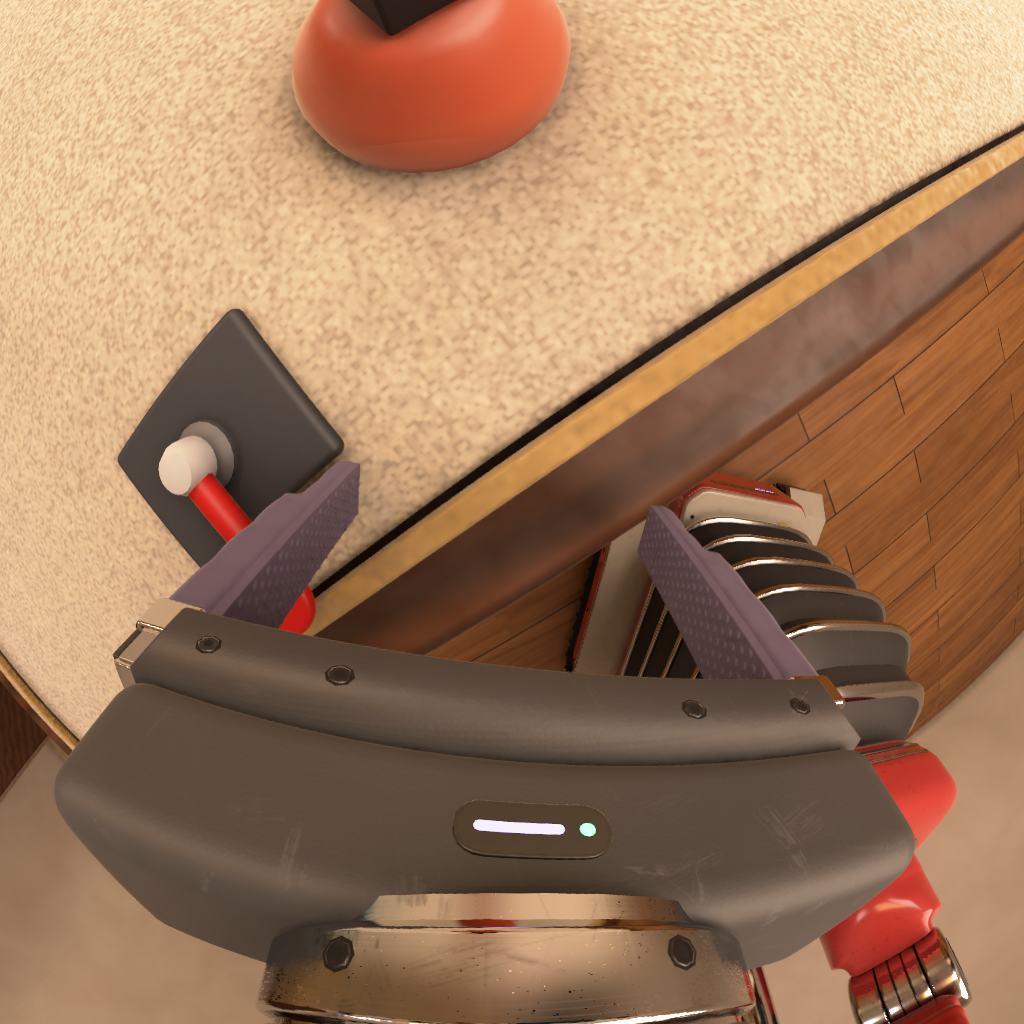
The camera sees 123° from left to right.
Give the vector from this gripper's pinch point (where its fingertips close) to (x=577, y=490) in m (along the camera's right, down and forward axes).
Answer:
(0.036, -0.009, 0.025)

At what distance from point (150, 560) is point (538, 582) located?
236mm

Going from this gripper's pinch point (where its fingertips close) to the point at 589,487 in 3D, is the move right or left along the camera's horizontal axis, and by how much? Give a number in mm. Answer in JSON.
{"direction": "right", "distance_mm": 42}

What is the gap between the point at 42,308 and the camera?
17.0 cm

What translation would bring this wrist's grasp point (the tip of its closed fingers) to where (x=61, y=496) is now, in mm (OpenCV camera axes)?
(-294, -9, 8)

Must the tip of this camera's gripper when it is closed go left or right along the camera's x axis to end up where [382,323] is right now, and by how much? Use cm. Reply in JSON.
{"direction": "left", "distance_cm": 5.2}

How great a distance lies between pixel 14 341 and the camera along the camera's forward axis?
17.5 cm

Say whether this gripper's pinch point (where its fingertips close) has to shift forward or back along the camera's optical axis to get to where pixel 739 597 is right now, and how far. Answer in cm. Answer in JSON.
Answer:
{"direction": "back", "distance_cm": 7.3}

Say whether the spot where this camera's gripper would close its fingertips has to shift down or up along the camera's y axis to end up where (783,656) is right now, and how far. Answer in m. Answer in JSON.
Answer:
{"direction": "down", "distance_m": 0.039}

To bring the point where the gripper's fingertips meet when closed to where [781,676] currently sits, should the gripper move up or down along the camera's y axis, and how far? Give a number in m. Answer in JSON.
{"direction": "down", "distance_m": 0.042}

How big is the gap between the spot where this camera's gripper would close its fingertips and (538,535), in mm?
40

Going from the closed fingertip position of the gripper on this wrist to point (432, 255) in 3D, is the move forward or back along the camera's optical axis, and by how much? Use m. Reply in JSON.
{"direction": "back", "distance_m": 0.027}

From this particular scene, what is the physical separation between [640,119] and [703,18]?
0.08 m

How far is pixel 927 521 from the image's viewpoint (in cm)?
110.0

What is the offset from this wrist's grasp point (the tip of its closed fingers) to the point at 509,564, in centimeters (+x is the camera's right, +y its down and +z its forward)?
(0.2, 2.9, 4.0)

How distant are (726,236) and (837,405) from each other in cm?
107.6

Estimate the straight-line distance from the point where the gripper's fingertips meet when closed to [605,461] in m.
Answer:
0.06

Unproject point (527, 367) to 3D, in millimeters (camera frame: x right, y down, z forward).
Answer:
(7, -62, 200)

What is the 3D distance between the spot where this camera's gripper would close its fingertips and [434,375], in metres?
0.07

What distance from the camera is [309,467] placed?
208 millimetres
